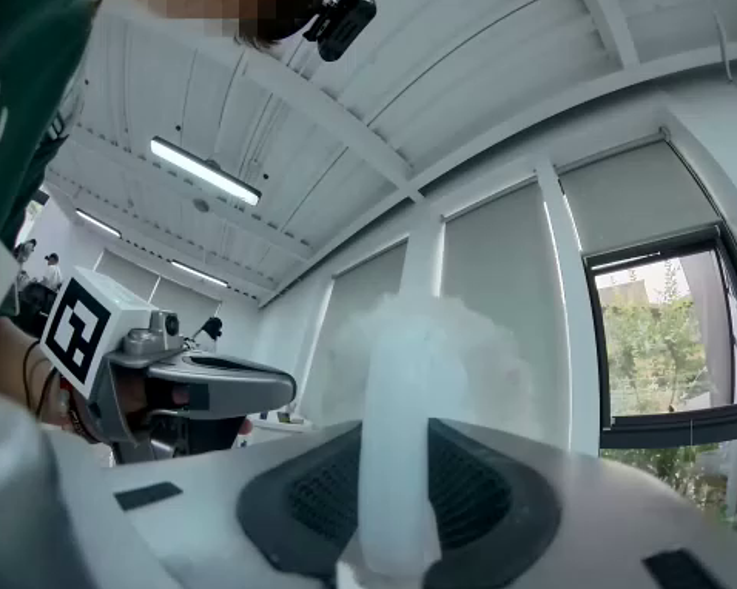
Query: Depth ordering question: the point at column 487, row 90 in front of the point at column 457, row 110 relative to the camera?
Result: yes
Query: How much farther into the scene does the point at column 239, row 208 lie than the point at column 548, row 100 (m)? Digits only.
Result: 1.67
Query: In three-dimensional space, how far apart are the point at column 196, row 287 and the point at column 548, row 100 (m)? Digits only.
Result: 6.14
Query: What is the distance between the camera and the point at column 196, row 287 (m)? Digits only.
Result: 4.68
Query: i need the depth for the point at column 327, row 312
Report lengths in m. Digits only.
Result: 2.64
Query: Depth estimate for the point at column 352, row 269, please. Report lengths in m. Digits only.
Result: 2.55
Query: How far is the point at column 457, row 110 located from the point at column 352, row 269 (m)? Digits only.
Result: 1.78
